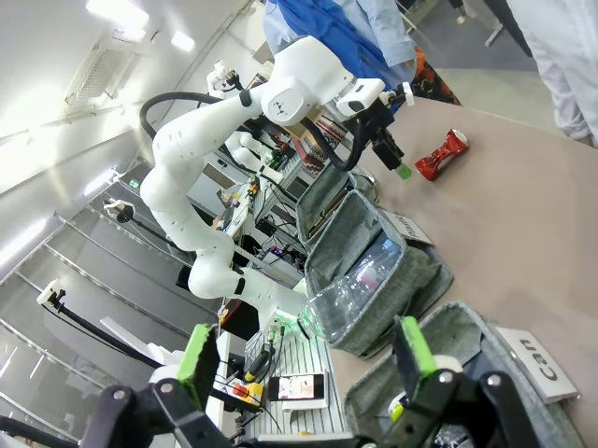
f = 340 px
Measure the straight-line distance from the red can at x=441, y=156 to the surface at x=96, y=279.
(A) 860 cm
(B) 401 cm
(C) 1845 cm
B
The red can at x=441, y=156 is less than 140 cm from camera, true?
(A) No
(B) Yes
B
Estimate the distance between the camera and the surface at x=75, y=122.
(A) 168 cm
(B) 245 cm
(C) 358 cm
B
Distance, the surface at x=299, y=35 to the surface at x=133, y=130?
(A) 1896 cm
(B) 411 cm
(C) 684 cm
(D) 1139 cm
B
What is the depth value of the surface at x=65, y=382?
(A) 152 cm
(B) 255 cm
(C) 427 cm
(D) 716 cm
B
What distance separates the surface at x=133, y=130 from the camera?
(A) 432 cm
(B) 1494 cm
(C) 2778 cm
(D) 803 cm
A
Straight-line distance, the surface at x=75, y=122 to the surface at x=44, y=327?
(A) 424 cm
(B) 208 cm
B
